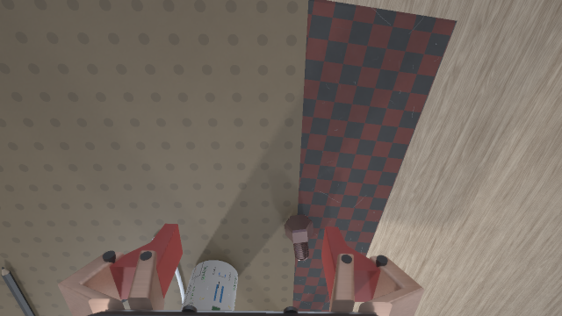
> left/right + up/down from the tool axis to the pencil seen at (17, 292)
Tell me briefly.
Roughly 29.0 centimetres to the left and 18.2 centimetres down.
> left/right distance from the fingertips to the bolt seen at (299, 234)
Tell me briefly.
My estimate is 3.4 centimetres to the right.
> The spot at pixel (326, 288) sideways from the fingers: how far? Tell me briefly.
Best guess: 7.3 centimetres to the right.
> Relative to my gripper, is the spot at pixel (395, 24) on the left or the right? Tell me briefly.
From what I can see, right.
> vertical offset, wrist-cam image, gripper line to the spot at pixel (154, 137)
Tell me briefly.
A correction of 0.8 centimetres up.
